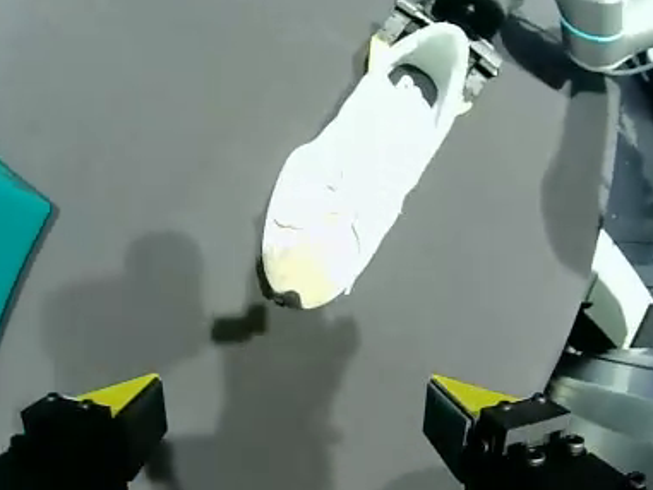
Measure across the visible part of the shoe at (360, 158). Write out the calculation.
Actual span ≈ 9.1 cm
Opposite edges: (321, 133), (412, 191)
Span in the image = √((412 - 321)² + (191 - 133)²) = 108 px
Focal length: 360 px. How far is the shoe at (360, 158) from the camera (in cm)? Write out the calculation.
Distance from the camera = focal length · actual span / span in the image = 360 · 9.1 / 108 = 30.3 cm
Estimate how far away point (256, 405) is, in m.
0.332
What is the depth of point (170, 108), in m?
0.335
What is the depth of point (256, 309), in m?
0.338
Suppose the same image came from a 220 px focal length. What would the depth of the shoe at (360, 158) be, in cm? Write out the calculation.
Distance from the camera = focal length · actual span / span in the image = 220 · 9.1 / 108 = 18.5 cm
